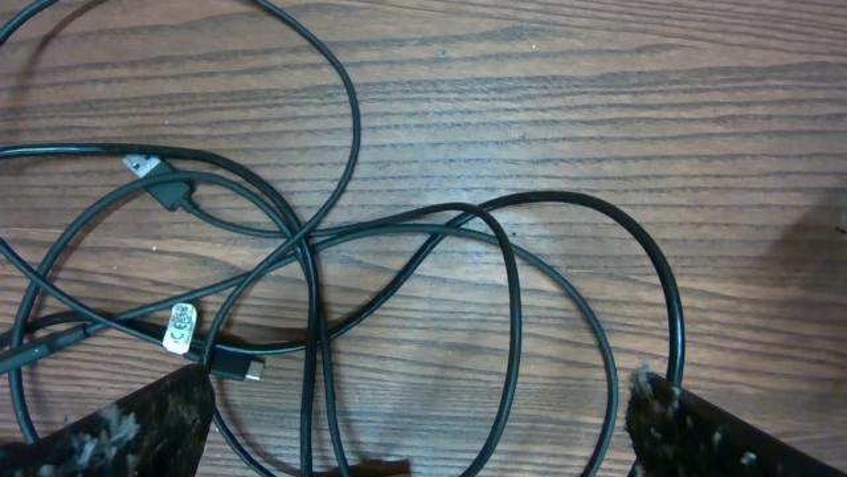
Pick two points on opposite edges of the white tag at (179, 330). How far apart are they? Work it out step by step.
True size: about 2.1 cm
Edges: (174, 351), (186, 303)
Size in pixels = sqrt((186 - 174)^2 + (351 - 303)^2) = 49 px
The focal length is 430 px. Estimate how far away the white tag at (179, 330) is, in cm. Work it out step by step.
Distance from the camera = focal length * true size / size in pixels = 430 * 2.1 / 49 = 18.4 cm
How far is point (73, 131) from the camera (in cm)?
19.5
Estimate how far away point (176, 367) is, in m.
0.196
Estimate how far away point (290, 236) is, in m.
0.197
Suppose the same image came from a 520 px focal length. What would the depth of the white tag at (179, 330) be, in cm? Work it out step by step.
Distance from the camera = focal length * true size / size in pixels = 520 * 2.1 / 49 = 22.3 cm
